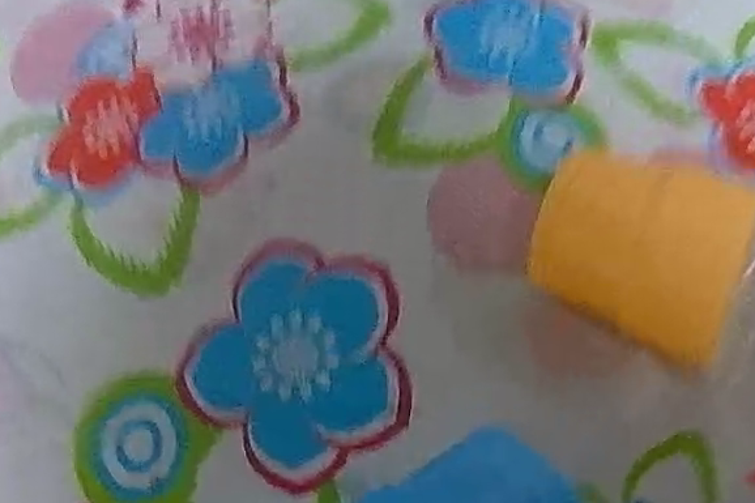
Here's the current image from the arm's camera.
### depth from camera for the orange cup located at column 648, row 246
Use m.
0.250 metres

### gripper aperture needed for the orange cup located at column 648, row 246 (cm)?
7.1 centimetres

